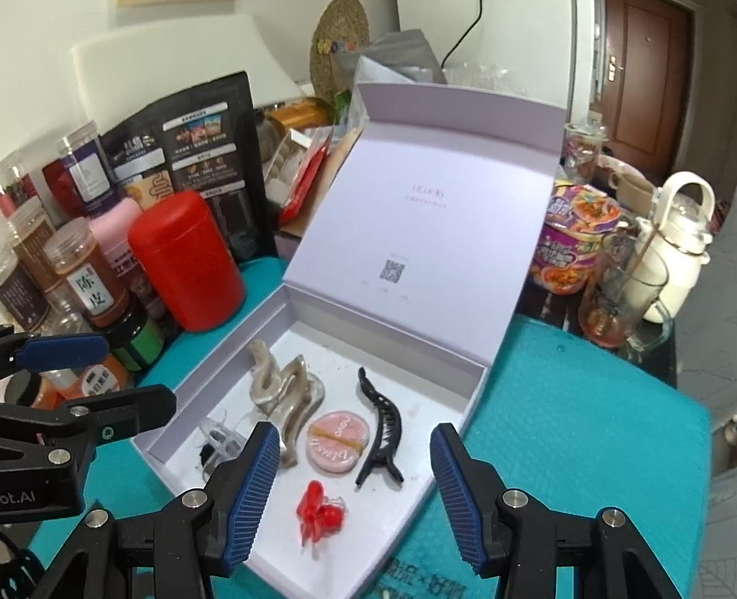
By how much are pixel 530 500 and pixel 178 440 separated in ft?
1.046

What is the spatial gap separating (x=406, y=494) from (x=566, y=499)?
0.451 feet

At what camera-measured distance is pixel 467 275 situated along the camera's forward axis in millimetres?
288

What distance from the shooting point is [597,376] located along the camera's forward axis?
291 millimetres

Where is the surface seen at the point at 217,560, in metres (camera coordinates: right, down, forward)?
(-0.032, 0.055, 0.054)

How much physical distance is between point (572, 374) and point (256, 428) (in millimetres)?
308

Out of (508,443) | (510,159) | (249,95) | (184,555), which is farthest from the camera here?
(249,95)

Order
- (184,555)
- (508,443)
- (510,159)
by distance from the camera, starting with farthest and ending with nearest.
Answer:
(510,159) → (508,443) → (184,555)

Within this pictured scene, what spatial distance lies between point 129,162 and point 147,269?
16.4 centimetres

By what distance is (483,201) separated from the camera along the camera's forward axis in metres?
0.303

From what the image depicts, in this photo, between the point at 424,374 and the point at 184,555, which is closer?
the point at 184,555

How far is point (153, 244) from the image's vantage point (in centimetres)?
31.2

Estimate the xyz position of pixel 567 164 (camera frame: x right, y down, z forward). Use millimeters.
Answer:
(397, -279, 586)

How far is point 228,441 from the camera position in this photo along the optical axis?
0.824 feet

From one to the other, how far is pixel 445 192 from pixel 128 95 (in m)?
0.466

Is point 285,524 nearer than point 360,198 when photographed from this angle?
Yes

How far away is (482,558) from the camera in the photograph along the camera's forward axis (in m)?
0.057

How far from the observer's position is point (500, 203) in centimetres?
29.7

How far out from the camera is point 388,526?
22.7cm

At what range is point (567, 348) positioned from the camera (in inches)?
12.49

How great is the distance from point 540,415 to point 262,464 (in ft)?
0.888

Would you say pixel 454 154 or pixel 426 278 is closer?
pixel 426 278

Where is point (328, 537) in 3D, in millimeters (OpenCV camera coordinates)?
(-29, 181, 223)
